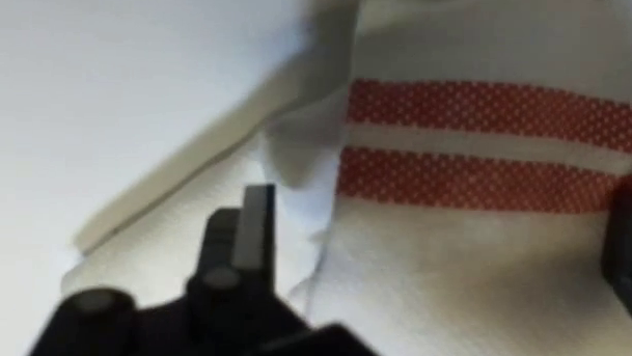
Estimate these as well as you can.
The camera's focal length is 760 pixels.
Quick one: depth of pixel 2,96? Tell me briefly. I'd say 20.0 centimetres.
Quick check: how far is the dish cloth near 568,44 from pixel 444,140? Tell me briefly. It comes to 3.2 centimetres.
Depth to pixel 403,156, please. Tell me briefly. About 17.0 centimetres from the camera.
